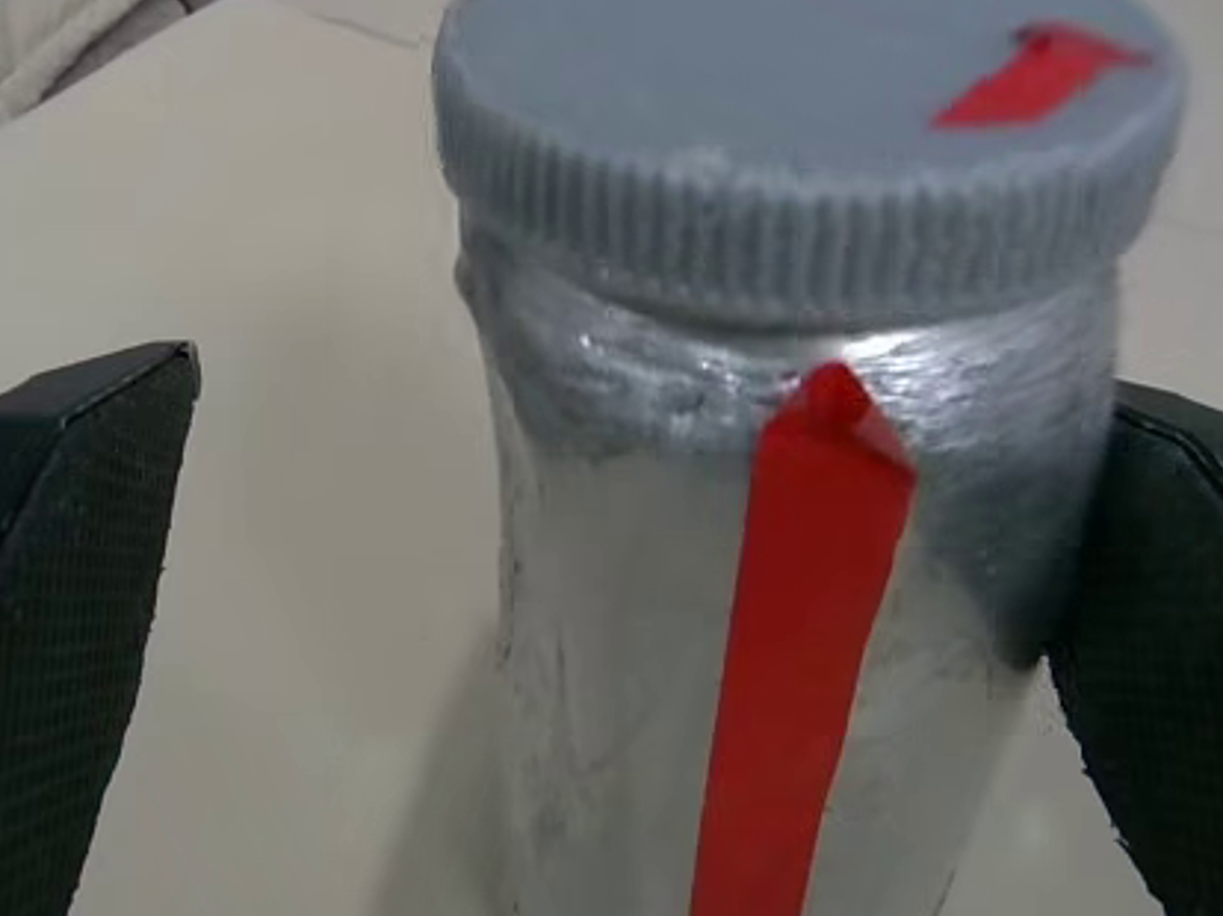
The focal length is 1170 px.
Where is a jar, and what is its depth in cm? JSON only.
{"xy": [796, 491], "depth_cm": 6.9}
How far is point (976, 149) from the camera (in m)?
0.062
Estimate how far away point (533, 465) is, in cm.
7.9
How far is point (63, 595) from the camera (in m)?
0.071
